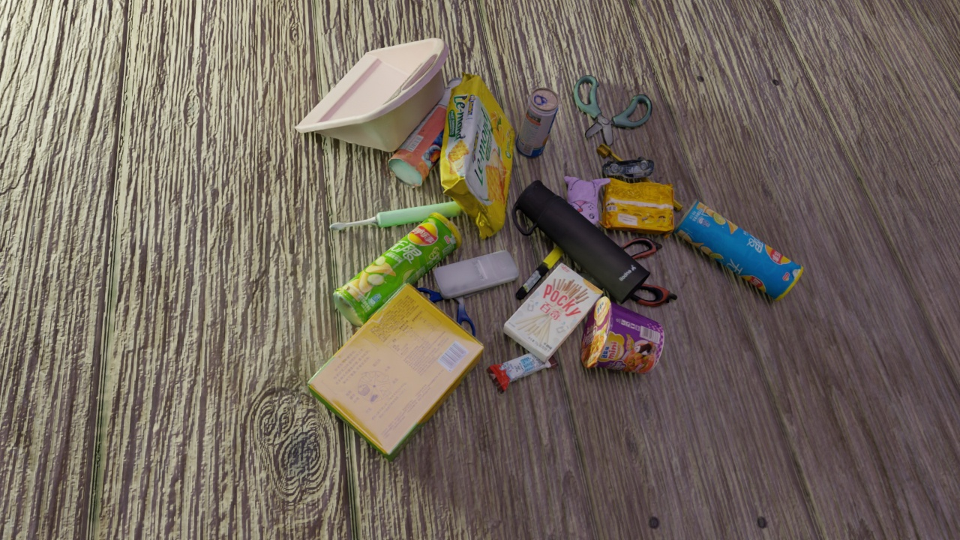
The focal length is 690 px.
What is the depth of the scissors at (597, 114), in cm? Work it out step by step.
Opposite edges: (572, 90), (650, 117)
True span across the line of sight ≈ 15.7 cm
Span in pixels = √((650 − 572)² + (117 − 90)²) = 83 px
Distance from the camera = focal length × true span ÷ span in pixels = 690 × 15.7 ÷ 83 = 130.5 cm
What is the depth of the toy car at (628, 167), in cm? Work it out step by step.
Opposite edges: (602, 172), (654, 167)
True span across the line of sight ≈ 9.4 cm
Span in pixels = √((654 − 602)² + (172 − 167)²) = 52 px
Distance from the camera = focal length × true span ÷ span in pixels = 690 × 9.4 ÷ 52 = 124.7 cm
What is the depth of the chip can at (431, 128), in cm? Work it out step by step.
Opposite edges: (461, 78), (389, 169)
True span across the line of sight ≈ 20.3 cm
Span in pixels = √((461 − 389)² + (169 − 78)²) = 116 px
Distance from the camera = focal length × true span ÷ span in pixels = 690 × 20.3 ÷ 116 = 120.8 cm
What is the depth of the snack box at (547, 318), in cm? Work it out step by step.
Opposite edges: (582, 276), (521, 346)
True span across the line of sight ≈ 14.5 cm
Span in pixels = √((582 − 521)² + (346 − 276)²) = 93 px
Distance from the camera = focal length × true span ÷ span in pixels = 690 × 14.5 ÷ 93 = 107.6 cm
